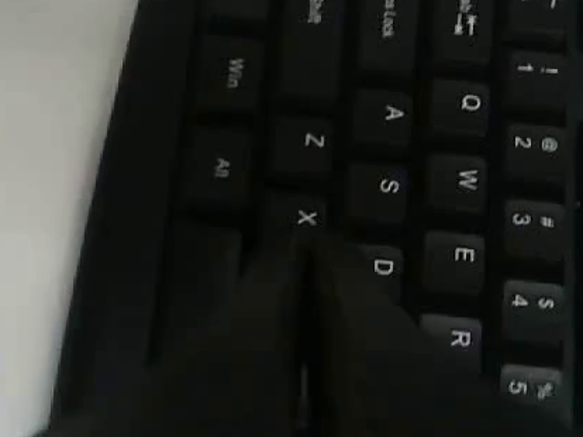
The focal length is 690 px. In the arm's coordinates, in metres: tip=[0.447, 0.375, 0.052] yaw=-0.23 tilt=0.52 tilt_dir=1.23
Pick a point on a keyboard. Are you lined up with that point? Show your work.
Keyboard: at (469, 113)
Spot straight below the gripper: (286, 287)
Gap right in the picture ≈ 0.042 m
Gap up in the picture ≈ 0.043 m
Picture right, in the arm's axes = (cos(yaw), sin(yaw)) = (cos(-0.23), sin(-0.23)) = (0.974, -0.228)
Picture up, in the arm's axes = (-sin(yaw), cos(yaw)) = (0.228, 0.974)
Move = gap right * picture right + gap up * picture up = 0.042 * (0.974, -0.228) + 0.043 * (0.228, 0.974) = (0.051, 0.032) m
Target = tip + move = (0.447, 0.375) + (0.051, 0.032) = (0.498, 0.407) m
Distance to move = sqrt(0.051^2 + 0.032^2) = 0.060 m
Lined up (within 0.02 m)? 0.060 >= 0.02, so no
